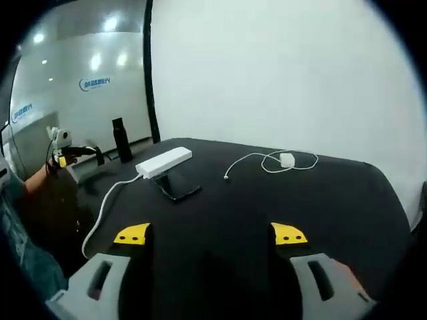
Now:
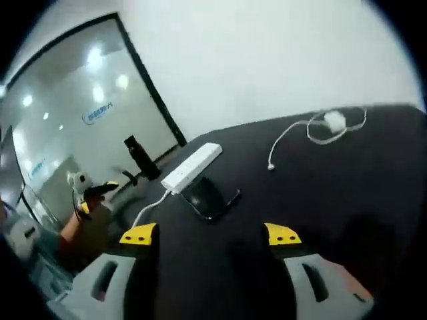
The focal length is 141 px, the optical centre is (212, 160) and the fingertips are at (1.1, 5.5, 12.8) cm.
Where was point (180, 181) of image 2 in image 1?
[153, 169]
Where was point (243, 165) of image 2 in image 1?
[205, 171]
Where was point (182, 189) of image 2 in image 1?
[153, 176]
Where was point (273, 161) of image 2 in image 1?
[229, 174]
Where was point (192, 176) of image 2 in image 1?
[163, 168]
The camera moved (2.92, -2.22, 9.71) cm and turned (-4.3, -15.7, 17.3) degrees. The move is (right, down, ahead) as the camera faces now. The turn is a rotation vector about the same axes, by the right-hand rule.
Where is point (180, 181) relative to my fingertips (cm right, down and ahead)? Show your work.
Same point in image 1: (153, 169)
Lens distortion: too large to triangulate
Depth by eye ≈ 35.8 cm
Right of the camera ≈ -8.4 cm
Down from the camera ≈ 5.4 cm
Offset = (right, down, depth) - fingertips = (-8.4, 5.4, 35.8) - (1.1, 5.5, 12.8) = (-9.5, -0.1, 23.0) cm
Would closing now pinch that exact spot? no
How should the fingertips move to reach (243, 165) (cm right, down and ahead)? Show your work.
Same point in image 1: (205, 171)
Lens distortion: small
With the camera's turn undone = (205, 171) rotated by (4.3, 15.7, -17.3) degrees = (246, 156)
Parallax in y = 156 - 165 = -9 px, too small to triangulate
Depth by eye ≈ 32.1 cm
Right of the camera ≈ 7.1 cm
Down from the camera ≈ 1.3 cm
Offset = (right, down, depth) - fingertips = (7.1, 1.3, 32.1) - (1.1, 5.5, 12.8) = (6.0, -4.2, 19.3) cm
Would closing now pinch that exact spot? no
